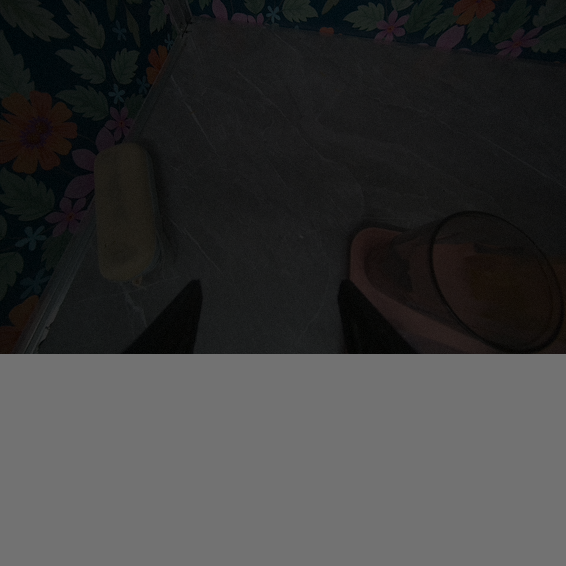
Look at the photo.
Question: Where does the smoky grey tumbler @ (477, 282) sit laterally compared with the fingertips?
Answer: right: 195 mm

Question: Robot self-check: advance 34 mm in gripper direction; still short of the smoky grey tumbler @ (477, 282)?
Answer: yes

